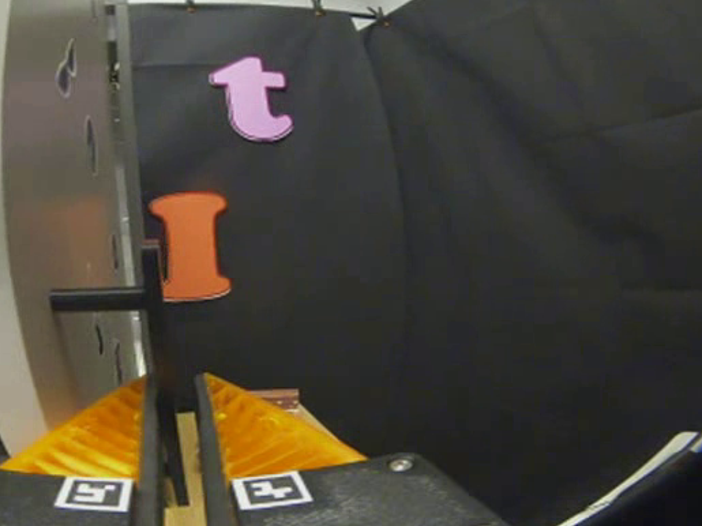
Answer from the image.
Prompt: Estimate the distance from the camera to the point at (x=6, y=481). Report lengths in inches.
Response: The photo places the point at (x=6, y=481) at a depth of 2.2 inches.

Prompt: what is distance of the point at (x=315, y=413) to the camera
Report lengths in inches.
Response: The point at (x=315, y=413) lies at roughly 43.7 inches from the camera.

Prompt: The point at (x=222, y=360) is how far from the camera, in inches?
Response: Measured from the camera, the point at (x=222, y=360) is 38.2 inches away.

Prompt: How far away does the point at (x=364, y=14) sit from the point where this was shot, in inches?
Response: In this image, the depth of the point at (x=364, y=14) is roughly 46.5 inches.

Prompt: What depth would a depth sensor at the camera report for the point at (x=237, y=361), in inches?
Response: The depth of the point at (x=237, y=361) is 38.9 inches.

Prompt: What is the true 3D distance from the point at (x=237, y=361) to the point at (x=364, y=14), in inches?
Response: Taking depth into account, the point at (x=237, y=361) and the point at (x=364, y=14) are 47.4 inches apart.

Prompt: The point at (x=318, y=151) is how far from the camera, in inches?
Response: The distance between the lens and the point at (x=318, y=151) is 42.6 inches.

